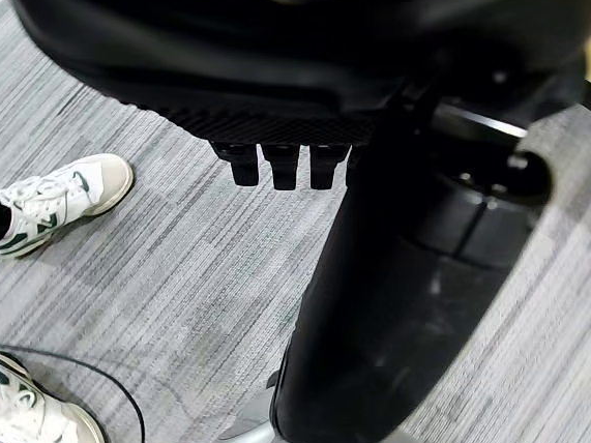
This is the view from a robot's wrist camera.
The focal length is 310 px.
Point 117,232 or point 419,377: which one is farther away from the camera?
point 117,232

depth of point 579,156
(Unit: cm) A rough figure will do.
approx. 60 cm

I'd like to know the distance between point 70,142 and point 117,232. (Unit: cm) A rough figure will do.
approx. 21 cm

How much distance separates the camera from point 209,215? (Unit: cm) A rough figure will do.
approx. 60 cm

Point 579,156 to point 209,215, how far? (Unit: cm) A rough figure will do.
approx. 73 cm

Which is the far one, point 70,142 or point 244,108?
point 70,142

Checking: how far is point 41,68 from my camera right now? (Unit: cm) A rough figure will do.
approx. 67 cm

